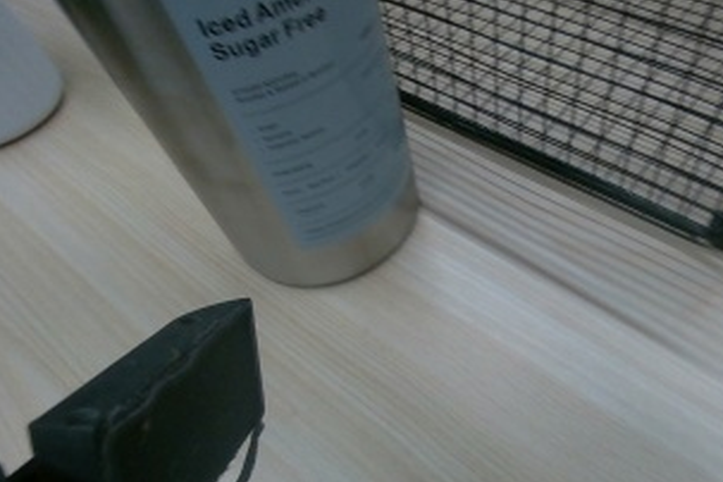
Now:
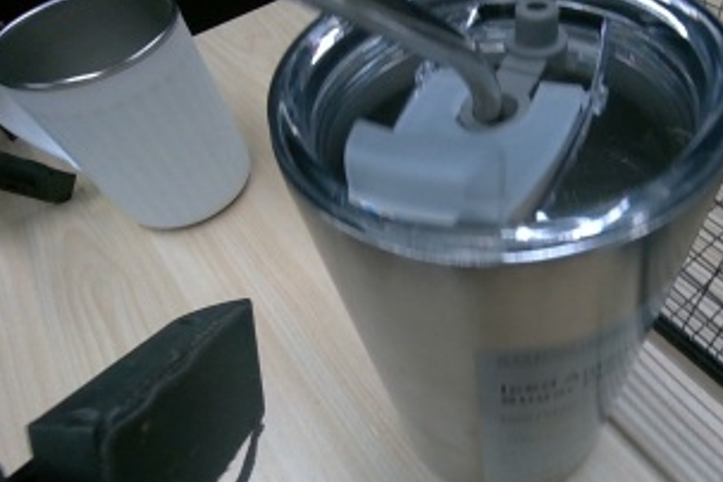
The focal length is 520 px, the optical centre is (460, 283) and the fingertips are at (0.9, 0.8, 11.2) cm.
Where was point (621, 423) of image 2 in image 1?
[434, 206]
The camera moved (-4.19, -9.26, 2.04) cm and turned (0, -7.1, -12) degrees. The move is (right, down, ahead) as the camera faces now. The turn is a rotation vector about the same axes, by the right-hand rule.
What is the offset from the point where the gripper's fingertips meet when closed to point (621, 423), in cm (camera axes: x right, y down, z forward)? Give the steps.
Same point in image 1: (434, 206)
Lens distortion: small
Without the rotation = (434, 206) rotated by (0, 7.1, 12) degrees = (515, 209)
Parallax in y = 209 - 423 = -214 px
Pixels from centre = 209 - 283 = -74 px
Depth = (focal length · move down - pixels from centre · move ahead) / parallax = (520 · (-9.26) - (-74) · 2.04) / (-214) = (-4815.2 - (-150.96)) / (-214) = -4664.24 / (-214) = 21.8 cm
Right of the camera = (x - centre x) · depth / focal length = (621 - 460) · 21.8 / 520 = 6.7 cm
Down from the camera = (y - centre y) · depth / focal length = (423 - 283) · 21.8 / 520 = 5.9 cm
Offset = (right, down, depth) - fingertips = (6.7, 5.9, 21.8) - (0.9, 0.8, 11.2) = (5.8, 5.1, 10.6) cm
Between the fingers? no
